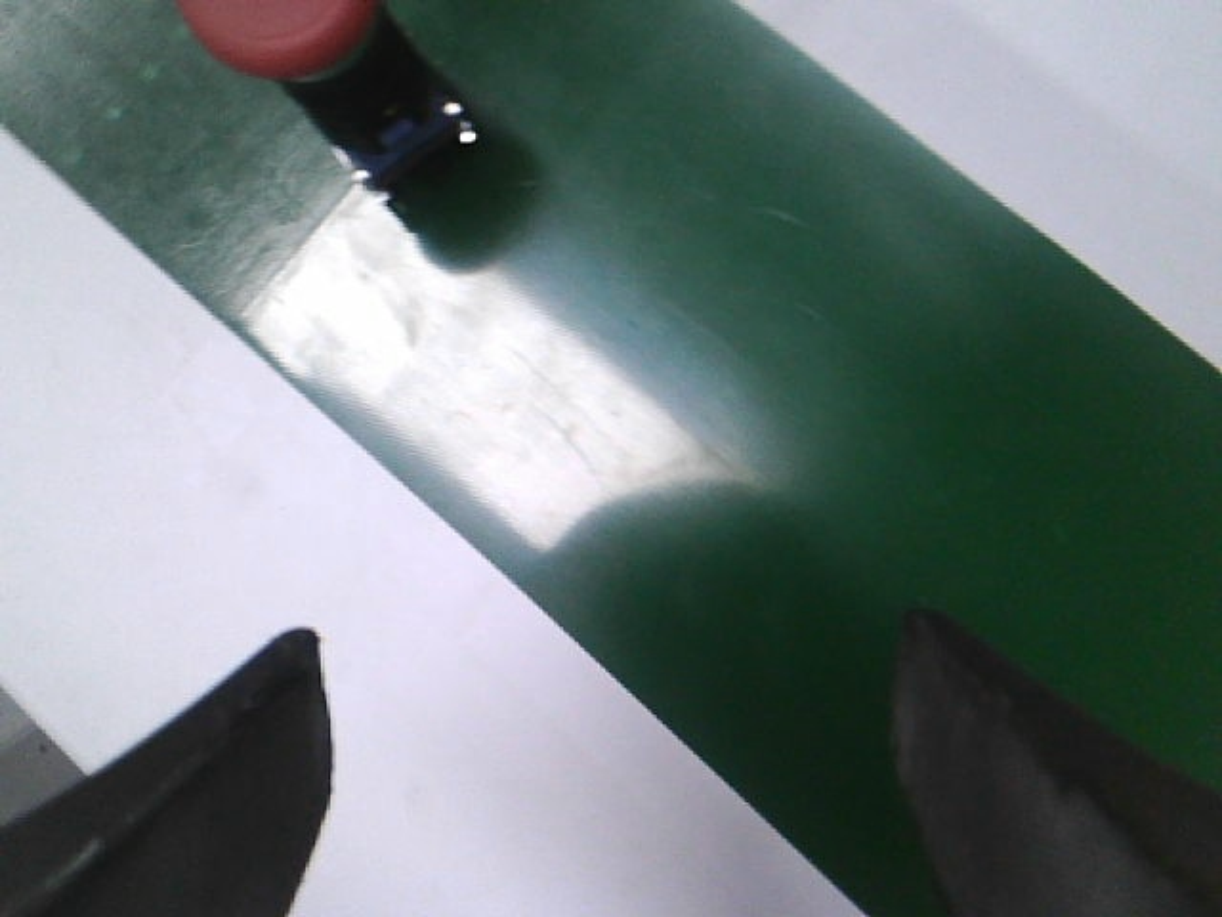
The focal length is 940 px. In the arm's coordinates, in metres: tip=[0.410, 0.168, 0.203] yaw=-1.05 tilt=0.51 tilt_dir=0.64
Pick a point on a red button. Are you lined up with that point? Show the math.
Red button: at (277, 39)
Going straight down, the gripper lands at: (659, 634)
Error right in the picture ≈ -0.059 m
Error up in the picture ≈ 0.106 m
Picture right, in the arm's axes = (cos(yaw), sin(yaw)) = (cos(-1.05), sin(-1.05)) = (0.498, -0.867)
Picture up, in the arm's axes = (-sin(yaw), cos(yaw)) = (0.867, 0.498)
Move = error right × picture right + error up × picture up = -0.059 × (0.498, -0.867) + 0.106 × (0.867, 0.498) = (0.063, 0.104) m
Goal = tip + move = (0.410, 0.168) + (0.063, 0.104) = (0.473, 0.272) m
Length of the move = √(0.063² + 0.104²) = 0.122 m
Lined up (within 0.02 m)? 0.122 ≥ 0.02, so no
